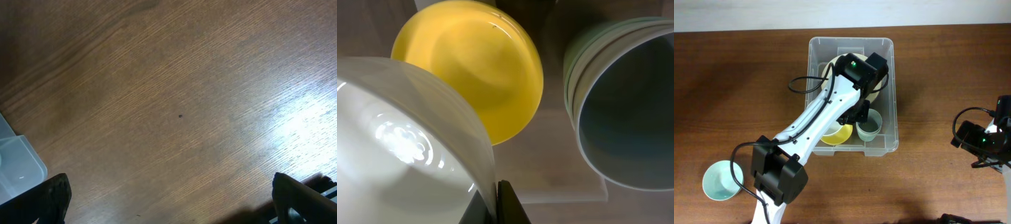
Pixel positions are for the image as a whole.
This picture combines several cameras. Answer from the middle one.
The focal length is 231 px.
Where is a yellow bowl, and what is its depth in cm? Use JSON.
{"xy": [476, 62], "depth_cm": 21.9}
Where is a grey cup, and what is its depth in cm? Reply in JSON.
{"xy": [653, 111], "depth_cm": 16.0}
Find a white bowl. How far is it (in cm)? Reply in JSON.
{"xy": [363, 146], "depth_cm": 13.1}
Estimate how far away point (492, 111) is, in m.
0.23
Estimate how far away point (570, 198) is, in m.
0.29
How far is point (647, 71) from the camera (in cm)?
18.4
